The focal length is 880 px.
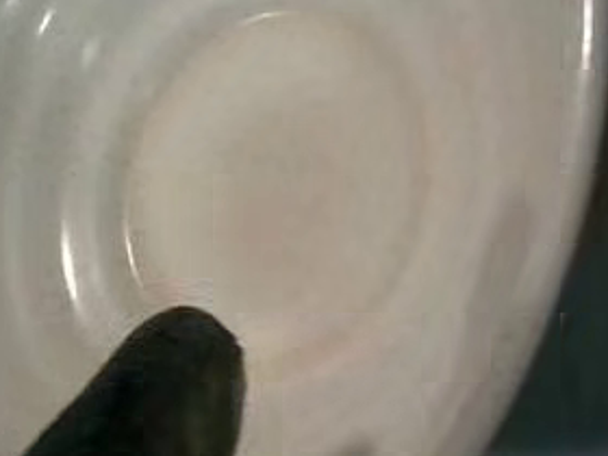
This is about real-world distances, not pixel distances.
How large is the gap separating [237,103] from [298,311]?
4.4 cm

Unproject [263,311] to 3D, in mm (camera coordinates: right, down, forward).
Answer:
(-7, 15, 164)

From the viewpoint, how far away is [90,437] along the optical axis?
0.250 feet

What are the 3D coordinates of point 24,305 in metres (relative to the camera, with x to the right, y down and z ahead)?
(-0.056, 0.016, 0.191)

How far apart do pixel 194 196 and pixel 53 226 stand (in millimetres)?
34

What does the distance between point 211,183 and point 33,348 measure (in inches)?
1.99

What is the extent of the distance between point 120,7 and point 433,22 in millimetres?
72

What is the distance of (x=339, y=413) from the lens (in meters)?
0.14

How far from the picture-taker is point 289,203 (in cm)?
16.4

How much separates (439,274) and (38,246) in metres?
0.09

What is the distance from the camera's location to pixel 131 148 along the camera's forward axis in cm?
19.0

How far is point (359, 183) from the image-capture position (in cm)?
15.5

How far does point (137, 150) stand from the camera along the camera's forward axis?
0.621ft

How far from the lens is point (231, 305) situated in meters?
0.17

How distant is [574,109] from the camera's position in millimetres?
86

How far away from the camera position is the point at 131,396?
82 mm

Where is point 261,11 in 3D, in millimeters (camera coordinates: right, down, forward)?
(-7, -41, 172)
